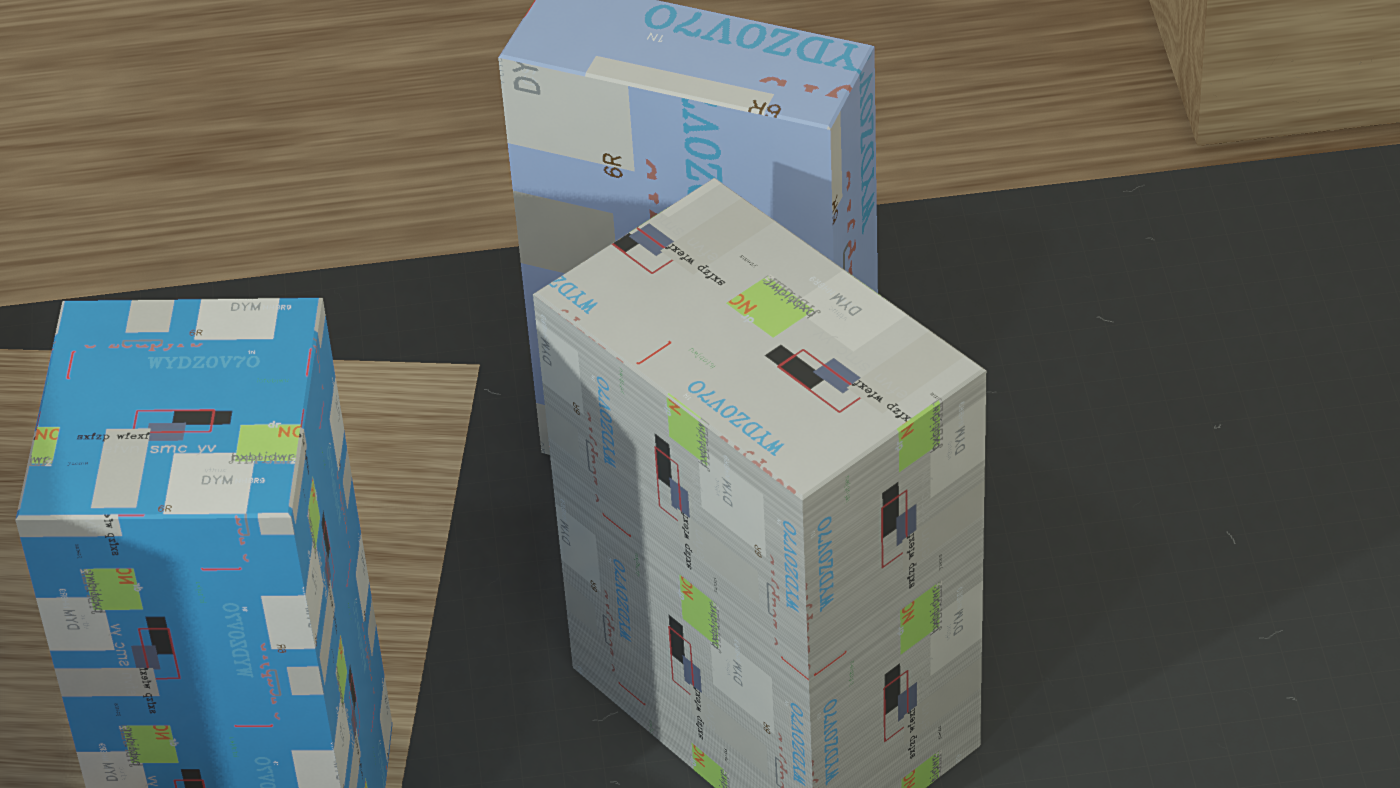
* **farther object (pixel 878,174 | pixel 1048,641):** Pixel 878,174.
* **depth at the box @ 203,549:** 0.91 m.
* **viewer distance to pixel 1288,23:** 2.16 m.
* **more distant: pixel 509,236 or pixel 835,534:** Pixel 509,236.
